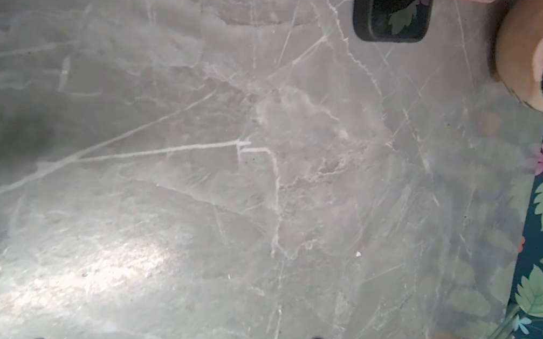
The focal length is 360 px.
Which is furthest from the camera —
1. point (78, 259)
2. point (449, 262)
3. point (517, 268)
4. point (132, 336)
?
point (517, 268)

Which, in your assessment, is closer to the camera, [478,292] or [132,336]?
[132,336]

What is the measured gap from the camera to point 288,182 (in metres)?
0.208

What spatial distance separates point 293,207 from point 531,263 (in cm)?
63.3

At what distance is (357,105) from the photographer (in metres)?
0.243

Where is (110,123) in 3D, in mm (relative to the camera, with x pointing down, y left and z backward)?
(-16, 59, -123)

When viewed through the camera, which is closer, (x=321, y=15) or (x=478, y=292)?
(x=321, y=15)

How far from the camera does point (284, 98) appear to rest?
192 mm

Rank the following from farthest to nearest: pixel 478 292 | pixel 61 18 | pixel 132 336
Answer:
pixel 478 292
pixel 132 336
pixel 61 18

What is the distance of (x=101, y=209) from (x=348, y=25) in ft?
0.549

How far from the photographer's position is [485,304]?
1.866 feet

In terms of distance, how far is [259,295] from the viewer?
0.209m

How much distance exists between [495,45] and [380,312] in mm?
253

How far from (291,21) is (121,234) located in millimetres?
126

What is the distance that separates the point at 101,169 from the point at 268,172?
92 millimetres

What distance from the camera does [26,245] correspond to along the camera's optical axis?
0.108 m

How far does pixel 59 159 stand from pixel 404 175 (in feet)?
0.866

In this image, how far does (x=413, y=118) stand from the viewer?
30.5cm

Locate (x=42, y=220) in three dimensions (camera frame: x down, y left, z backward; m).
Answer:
(0.017, 0.079, -0.111)

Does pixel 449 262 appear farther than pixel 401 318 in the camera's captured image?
Yes

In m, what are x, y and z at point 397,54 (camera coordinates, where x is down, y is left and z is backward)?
(-0.073, -0.080, -0.267)

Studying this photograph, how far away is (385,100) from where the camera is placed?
0.268m

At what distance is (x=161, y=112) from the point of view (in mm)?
138
